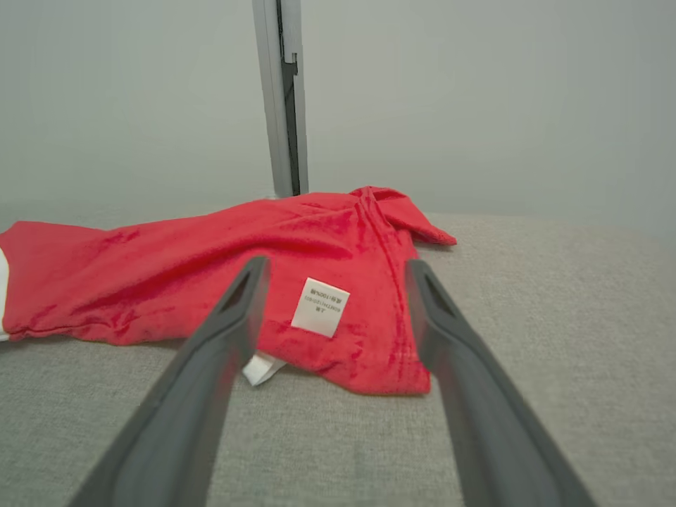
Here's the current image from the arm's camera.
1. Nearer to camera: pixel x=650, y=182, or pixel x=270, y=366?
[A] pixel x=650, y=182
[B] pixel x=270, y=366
[B]
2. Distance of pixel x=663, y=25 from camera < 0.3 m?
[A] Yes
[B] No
[B]
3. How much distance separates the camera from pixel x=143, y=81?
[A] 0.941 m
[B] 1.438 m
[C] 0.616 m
[C]
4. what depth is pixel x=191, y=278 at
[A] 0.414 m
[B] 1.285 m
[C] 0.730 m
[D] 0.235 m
[D]
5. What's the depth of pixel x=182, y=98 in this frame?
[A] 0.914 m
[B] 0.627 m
[B]
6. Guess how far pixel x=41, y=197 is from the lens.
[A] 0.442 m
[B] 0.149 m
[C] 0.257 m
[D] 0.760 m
[D]
